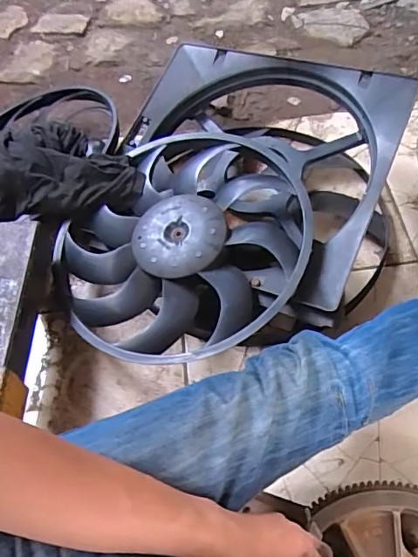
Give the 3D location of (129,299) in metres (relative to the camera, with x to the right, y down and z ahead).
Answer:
(-0.117, 0.030, 0.767)

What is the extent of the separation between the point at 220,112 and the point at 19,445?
868mm

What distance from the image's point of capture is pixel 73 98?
103.0 centimetres

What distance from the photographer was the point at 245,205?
876 mm

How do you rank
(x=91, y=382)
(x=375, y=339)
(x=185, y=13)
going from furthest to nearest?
1. (x=185, y=13)
2. (x=91, y=382)
3. (x=375, y=339)

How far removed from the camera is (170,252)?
76.2 cm

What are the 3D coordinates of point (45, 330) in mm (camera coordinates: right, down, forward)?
(-257, 81, 825)

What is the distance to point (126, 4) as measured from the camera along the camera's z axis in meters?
1.318

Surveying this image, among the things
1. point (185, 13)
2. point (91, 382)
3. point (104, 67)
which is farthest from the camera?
point (185, 13)

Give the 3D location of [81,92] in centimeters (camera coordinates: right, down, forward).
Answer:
(-25.2, -37.3, 101.3)

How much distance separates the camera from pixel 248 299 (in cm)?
71.9

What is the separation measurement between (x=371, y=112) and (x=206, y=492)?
64.8cm

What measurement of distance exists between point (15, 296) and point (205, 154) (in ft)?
1.305

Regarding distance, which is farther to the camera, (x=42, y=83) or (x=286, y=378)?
(x=42, y=83)

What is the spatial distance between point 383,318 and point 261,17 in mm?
983

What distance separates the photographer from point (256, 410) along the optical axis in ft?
1.636

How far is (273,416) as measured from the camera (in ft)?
1.658

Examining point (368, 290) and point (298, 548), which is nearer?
point (298, 548)

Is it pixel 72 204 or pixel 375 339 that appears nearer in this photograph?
pixel 375 339

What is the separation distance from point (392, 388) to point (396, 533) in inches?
6.56

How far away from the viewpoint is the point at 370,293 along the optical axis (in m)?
0.815

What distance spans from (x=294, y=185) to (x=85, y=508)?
54.6cm

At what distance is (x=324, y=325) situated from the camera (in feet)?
2.322
